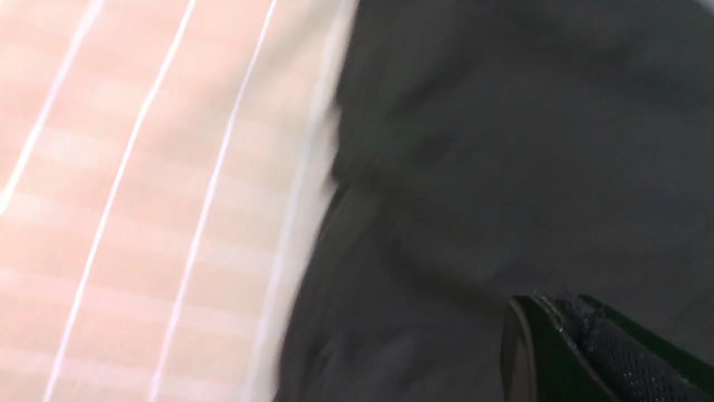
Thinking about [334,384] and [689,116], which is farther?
[689,116]

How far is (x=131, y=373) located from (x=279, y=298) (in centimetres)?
8.8

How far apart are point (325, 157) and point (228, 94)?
73mm

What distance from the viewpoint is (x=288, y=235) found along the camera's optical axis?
1.025 feet

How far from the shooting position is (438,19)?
0.38 metres

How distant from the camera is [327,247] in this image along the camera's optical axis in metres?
0.32

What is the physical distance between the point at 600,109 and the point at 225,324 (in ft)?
1.11

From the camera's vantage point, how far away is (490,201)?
363 mm

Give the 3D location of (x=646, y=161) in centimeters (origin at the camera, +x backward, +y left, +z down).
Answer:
(-42.3, -24.0, -3.8)

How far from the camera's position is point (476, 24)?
1.280ft

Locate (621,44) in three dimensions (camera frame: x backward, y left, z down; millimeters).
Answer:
(-438, -227, -140)

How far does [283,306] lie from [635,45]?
379mm

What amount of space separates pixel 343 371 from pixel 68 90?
228mm

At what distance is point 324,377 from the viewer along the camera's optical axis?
0.988 ft

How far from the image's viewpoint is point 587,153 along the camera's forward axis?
1.321 ft

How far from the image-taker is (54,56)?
0.950 ft

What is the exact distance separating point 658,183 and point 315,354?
1.044ft

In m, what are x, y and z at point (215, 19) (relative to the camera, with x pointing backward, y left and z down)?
(-0.328, 0.093, -0.122)

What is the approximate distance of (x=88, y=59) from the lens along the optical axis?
29.6 cm

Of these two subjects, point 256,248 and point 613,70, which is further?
point 613,70

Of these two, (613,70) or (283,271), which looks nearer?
(283,271)
